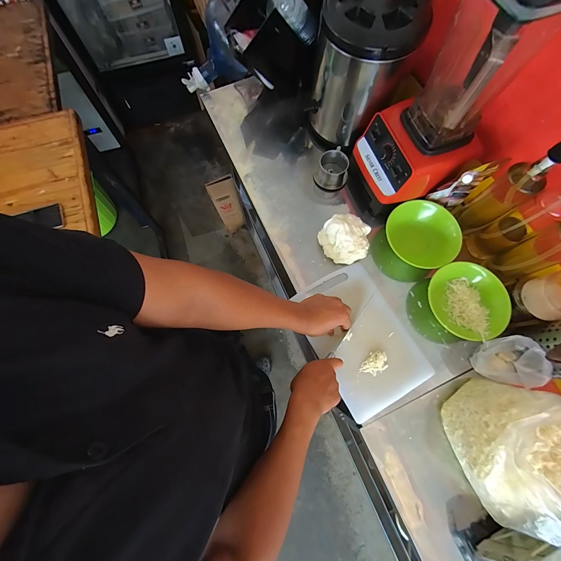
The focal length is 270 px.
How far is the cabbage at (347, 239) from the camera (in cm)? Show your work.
Opposite edges: (317, 239), (368, 239)
Physical size: about 12.1 cm
Apparent size = 368 - 317 = 51 px
Distance from the camera = focal length * physical size / apparent size = 270 * 12.1 / 51 = 64.1 cm
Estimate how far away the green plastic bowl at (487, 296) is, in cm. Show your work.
Opposite edges: (428, 301), (511, 301)
Physical size: about 18.1 cm
Apparent size = 511 - 428 = 83 px
Distance from the camera = focal length * physical size / apparent size = 270 * 18.1 / 83 = 58.9 cm
